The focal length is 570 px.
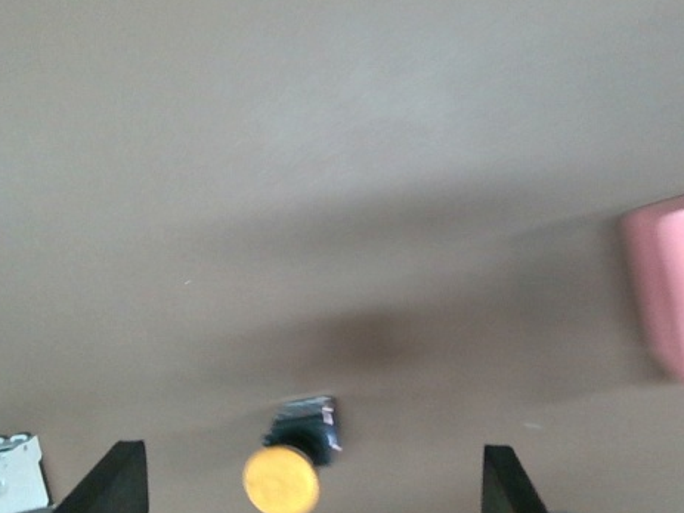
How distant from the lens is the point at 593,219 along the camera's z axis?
33.8cm

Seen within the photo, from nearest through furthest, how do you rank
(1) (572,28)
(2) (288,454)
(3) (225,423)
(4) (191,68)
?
(2) (288,454) → (1) (572,28) → (4) (191,68) → (3) (225,423)

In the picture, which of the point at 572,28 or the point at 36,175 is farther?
the point at 36,175

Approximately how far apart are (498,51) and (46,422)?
1.238 ft

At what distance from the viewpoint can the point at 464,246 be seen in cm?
34.8

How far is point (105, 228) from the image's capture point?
366 millimetres

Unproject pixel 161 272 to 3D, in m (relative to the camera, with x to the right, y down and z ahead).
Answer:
(-0.115, 0.010, 0.367)

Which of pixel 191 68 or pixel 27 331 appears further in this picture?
pixel 27 331

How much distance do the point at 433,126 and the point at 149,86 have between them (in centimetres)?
17.3

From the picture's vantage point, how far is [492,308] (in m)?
0.353

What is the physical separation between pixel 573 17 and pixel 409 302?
0.192 metres

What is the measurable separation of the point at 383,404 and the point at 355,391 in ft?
0.066

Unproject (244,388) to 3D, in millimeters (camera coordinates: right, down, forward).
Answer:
(-63, 86, 376)

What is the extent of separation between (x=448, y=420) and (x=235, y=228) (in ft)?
0.600

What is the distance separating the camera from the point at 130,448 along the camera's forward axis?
0.472 ft

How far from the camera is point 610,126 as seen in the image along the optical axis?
329 millimetres

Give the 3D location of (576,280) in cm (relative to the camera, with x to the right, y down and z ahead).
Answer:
(14.4, 1.5, 34.5)

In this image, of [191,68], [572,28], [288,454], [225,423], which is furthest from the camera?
[225,423]

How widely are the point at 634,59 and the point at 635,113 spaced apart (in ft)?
0.099

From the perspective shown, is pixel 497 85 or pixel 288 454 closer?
pixel 288 454

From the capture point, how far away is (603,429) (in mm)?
359

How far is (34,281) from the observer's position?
376 millimetres

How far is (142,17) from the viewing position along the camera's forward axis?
13.46 inches
